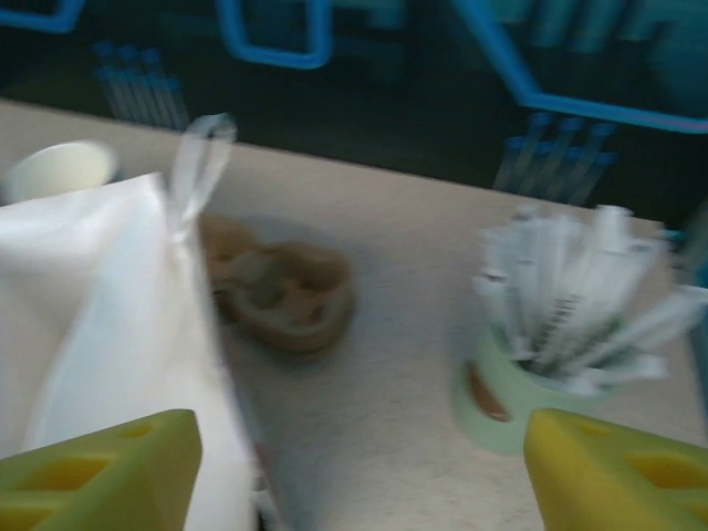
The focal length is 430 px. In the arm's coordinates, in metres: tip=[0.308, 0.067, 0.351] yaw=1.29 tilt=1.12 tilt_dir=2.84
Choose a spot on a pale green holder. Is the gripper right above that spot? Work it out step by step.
Pale green holder: at (519, 415)
Where the gripper would land: below the picture
Gap right in the picture ≈ 0.132 m
Gap up in the picture ≈ 0.087 m
Picture right, in the arm's axes = (cos(yaw), sin(yaw)) = (cos(1.29), sin(1.29)) = (0.277, 0.961)
Picture up, in the arm's axes = (-sin(yaw), cos(yaw)) = (-0.961, 0.277)
Move = gap right × picture right + gap up × picture up = 0.132 × (0.277, 0.961) + 0.087 × (-0.961, 0.277) = (-0.047, 0.151) m
New position = tip + move = (0.308, 0.067) + (-0.047, 0.151) = (0.261, 0.218) m
Length of the move = √((-0.047)² + 0.151²) = 0.158 m
Lined up (within 0.02 m)? 0.158 ≥ 0.02, so no
